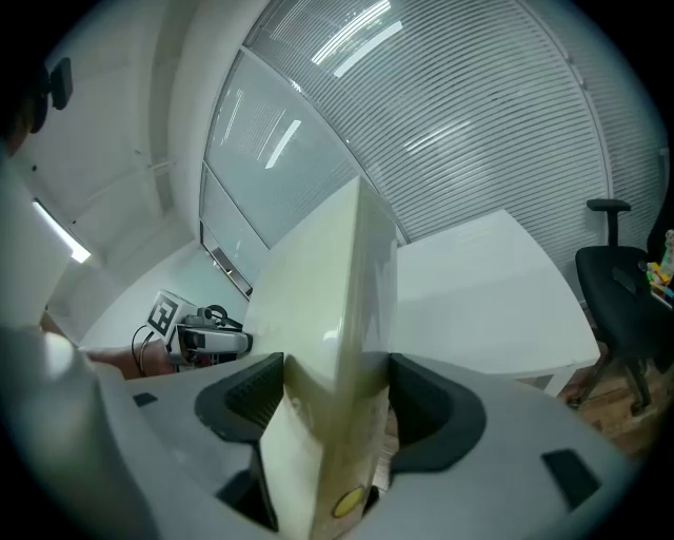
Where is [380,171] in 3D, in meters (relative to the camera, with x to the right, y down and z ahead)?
(0.187, -0.429, 0.621)

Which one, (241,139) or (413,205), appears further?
(241,139)

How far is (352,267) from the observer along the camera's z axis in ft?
0.313

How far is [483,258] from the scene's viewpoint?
1.067 ft

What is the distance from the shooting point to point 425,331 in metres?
0.293

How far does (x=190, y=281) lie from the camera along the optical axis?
2124 millimetres

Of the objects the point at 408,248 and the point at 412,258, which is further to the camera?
the point at 408,248

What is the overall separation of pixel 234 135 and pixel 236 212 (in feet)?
2.146

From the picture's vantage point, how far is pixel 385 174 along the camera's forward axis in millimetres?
620

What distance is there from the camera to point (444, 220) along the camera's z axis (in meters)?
0.608

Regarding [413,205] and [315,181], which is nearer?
[413,205]

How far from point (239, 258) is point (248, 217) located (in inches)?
30.20

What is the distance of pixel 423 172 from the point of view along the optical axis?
54.0cm

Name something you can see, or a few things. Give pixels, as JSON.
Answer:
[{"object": "folder", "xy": [332, 316]}]

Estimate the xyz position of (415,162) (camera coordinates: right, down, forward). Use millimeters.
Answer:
(312, -428, 534)

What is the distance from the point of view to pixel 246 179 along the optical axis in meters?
0.973

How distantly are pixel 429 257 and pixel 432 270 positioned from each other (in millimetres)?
82

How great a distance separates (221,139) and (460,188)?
1.548 m
